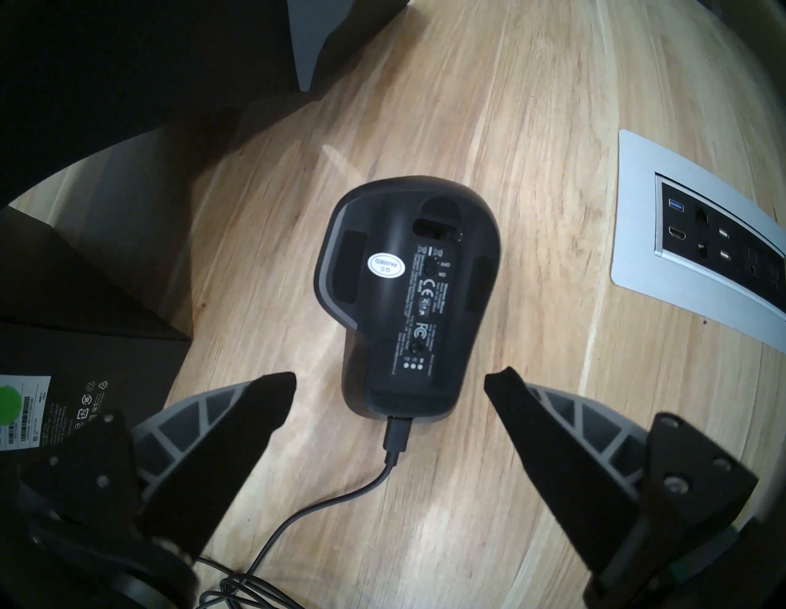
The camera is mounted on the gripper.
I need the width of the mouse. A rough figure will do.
0.08 m
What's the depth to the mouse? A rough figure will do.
0.13 m
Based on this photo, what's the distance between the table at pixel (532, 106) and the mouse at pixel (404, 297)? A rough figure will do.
0.18 m
